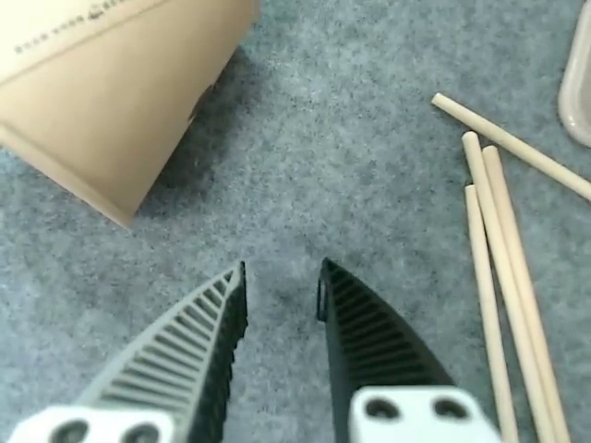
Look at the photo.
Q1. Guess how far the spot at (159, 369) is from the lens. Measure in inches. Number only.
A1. 3.5

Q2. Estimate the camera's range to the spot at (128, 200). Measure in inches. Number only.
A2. 4.7

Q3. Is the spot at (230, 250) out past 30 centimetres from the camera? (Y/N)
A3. N

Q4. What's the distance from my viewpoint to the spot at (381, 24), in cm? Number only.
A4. 16.6

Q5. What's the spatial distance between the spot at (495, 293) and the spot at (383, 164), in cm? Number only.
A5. 6.6

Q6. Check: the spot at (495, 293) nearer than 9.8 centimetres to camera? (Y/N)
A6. N

